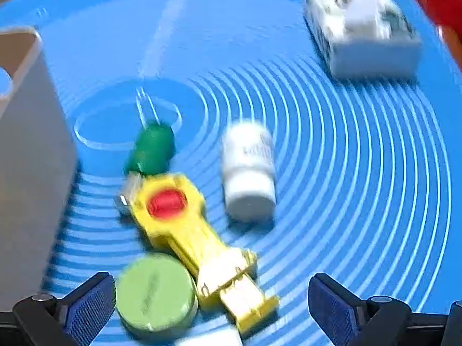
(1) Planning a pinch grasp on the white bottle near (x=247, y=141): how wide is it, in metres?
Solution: 0.035 m.
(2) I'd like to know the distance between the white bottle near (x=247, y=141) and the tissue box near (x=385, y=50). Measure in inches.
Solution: 7.1 in.
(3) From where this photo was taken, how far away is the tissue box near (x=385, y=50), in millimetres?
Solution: 325 mm.
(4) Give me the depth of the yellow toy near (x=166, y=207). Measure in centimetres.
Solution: 25.2 cm.
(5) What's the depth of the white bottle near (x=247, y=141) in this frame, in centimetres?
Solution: 26.4 cm.
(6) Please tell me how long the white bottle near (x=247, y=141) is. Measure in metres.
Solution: 0.072 m.
